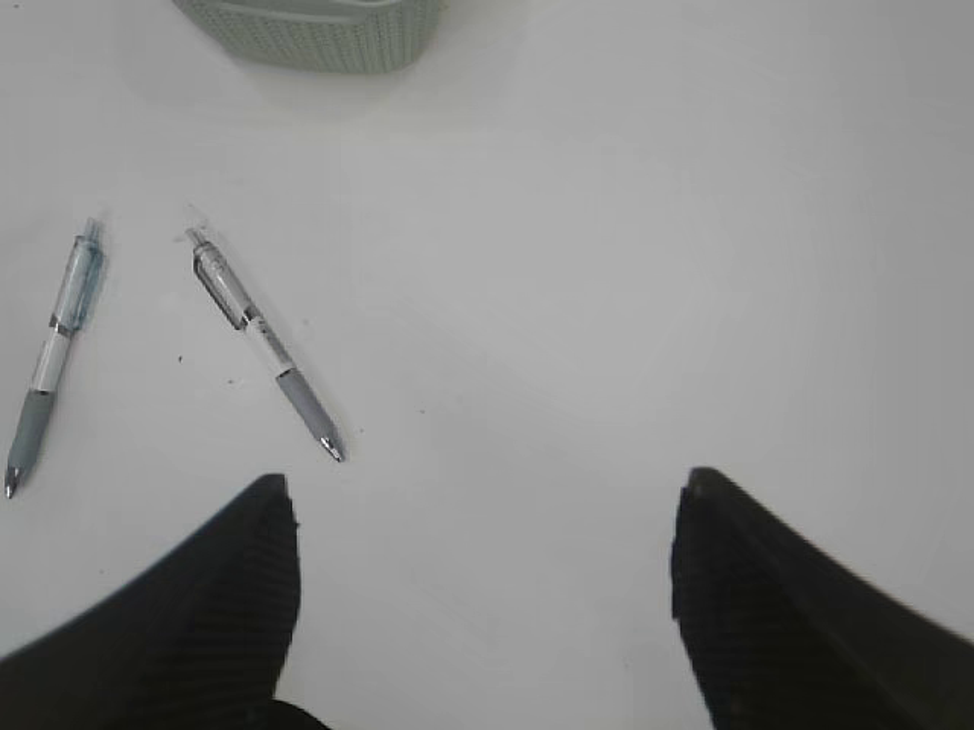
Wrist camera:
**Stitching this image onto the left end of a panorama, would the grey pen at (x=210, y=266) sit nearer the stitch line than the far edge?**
no

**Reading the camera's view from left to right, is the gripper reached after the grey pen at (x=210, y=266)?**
yes

